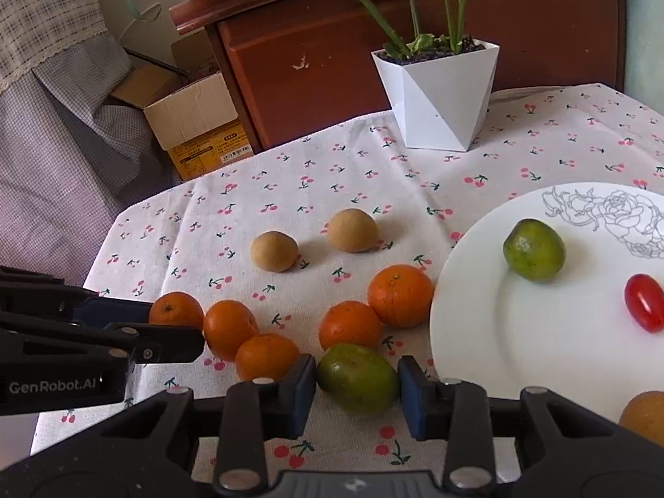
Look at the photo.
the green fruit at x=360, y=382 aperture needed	30 millimeters
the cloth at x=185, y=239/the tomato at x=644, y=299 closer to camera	the tomato
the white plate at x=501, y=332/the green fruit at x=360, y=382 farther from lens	the white plate
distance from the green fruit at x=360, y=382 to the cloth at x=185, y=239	224 millimeters
